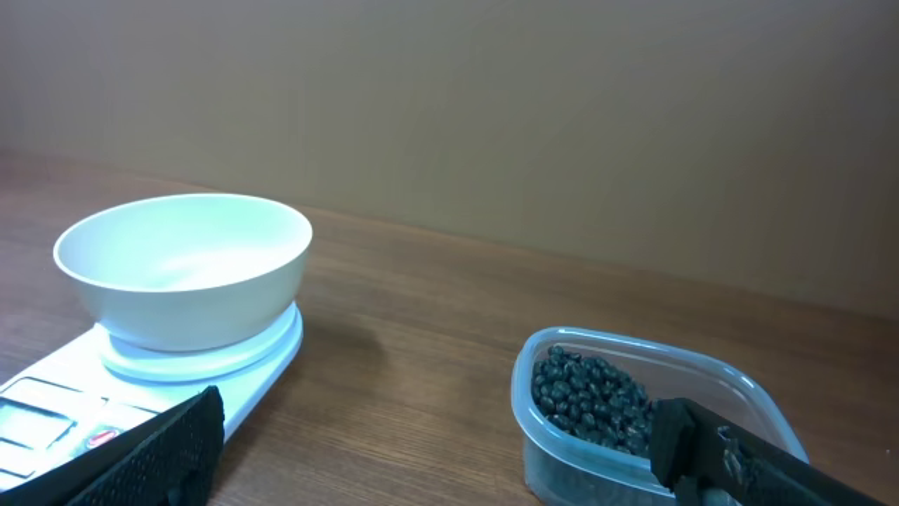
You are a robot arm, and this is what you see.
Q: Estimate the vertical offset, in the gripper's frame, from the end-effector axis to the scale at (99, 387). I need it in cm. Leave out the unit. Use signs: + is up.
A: -13.2
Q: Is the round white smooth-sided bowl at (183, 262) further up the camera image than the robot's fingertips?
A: yes
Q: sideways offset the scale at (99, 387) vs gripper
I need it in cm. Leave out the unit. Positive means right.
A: -22.8
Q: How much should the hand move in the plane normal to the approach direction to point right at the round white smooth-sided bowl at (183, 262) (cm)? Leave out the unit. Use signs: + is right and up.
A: [-23.1, -10.1]
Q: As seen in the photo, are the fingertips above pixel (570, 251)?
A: no
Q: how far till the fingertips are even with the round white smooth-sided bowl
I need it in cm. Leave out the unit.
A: 28.3
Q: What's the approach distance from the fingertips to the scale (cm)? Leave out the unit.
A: 15.9
